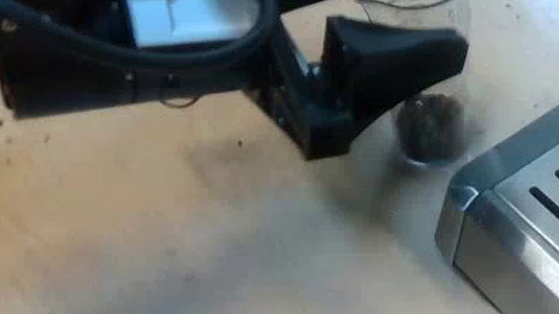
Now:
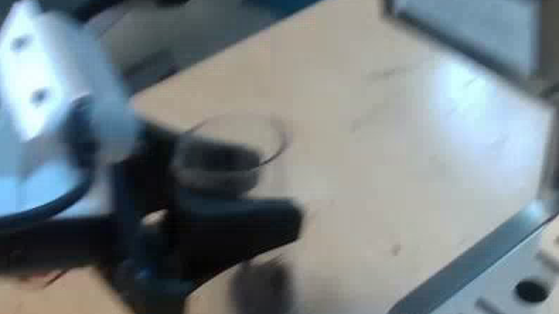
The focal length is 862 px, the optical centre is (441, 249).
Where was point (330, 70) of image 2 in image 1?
out of view
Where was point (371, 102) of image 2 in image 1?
out of view
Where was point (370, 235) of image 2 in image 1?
hidden
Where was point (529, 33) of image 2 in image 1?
out of view
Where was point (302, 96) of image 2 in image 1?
out of view
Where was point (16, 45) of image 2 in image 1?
out of view
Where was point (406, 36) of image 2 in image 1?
out of view
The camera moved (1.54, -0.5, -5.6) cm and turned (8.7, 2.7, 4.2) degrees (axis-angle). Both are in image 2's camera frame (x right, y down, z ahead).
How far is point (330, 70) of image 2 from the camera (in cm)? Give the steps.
Match in image 1: out of view, so can't triangulate
Depth: about 71.2 cm
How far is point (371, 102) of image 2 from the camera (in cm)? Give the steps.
Match in image 1: out of view, so can't triangulate
Depth: about 68.0 cm
